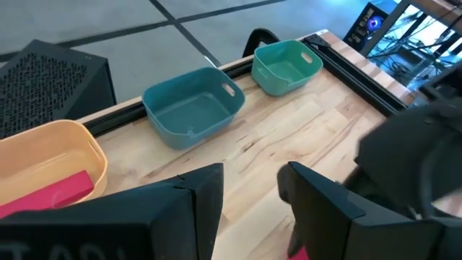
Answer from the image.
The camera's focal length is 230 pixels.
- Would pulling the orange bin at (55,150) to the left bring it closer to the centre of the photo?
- no
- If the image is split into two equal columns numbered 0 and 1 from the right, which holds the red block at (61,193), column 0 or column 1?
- column 1
